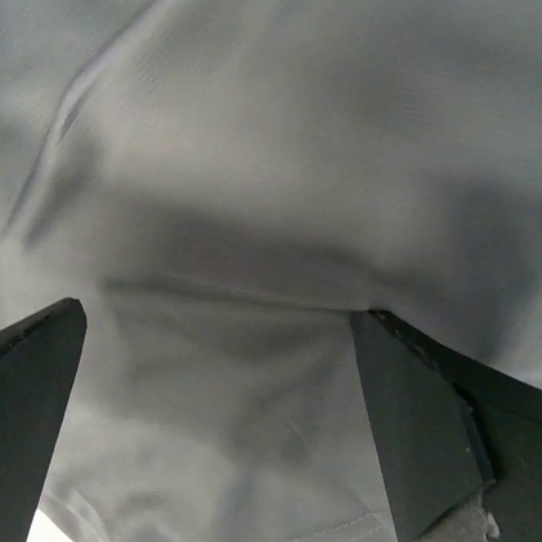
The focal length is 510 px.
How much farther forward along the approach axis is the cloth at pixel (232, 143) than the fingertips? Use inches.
1 inch
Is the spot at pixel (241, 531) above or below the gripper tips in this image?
below
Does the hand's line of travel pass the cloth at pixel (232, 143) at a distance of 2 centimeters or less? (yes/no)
no
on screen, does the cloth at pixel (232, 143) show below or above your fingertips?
above
